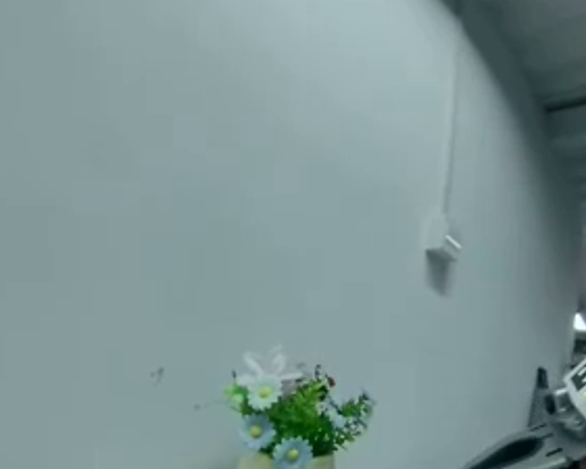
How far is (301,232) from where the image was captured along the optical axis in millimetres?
503

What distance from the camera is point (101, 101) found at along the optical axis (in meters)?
0.384

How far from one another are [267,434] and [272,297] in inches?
8.80

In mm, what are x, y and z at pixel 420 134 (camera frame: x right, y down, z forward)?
(286, -247, 732)

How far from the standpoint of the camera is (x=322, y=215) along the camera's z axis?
0.532 m

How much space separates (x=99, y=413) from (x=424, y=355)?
621 mm

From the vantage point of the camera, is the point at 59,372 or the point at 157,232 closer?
the point at 59,372

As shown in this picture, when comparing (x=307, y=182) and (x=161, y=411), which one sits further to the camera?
(x=307, y=182)

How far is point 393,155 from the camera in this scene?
66.0 cm

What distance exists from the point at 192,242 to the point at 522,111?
1.548 metres

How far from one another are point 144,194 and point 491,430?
1.162 meters

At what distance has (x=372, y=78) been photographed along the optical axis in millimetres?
667

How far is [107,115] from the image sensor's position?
38.5cm

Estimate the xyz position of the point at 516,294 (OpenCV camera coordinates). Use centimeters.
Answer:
(81.1, 17.3, 97.5)

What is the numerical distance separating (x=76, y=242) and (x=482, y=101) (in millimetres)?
1179

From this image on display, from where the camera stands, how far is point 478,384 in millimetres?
754

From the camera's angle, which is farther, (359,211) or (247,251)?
(359,211)

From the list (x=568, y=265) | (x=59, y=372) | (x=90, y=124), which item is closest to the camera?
(x=59, y=372)

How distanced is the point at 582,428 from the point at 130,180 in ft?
1.672

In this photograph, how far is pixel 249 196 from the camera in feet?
1.530

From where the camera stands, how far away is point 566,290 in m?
1.508

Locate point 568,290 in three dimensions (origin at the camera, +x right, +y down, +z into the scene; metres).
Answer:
(1.714, 0.227, 1.542)

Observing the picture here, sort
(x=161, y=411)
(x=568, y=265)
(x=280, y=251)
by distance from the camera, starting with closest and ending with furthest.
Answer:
(x=161, y=411), (x=280, y=251), (x=568, y=265)
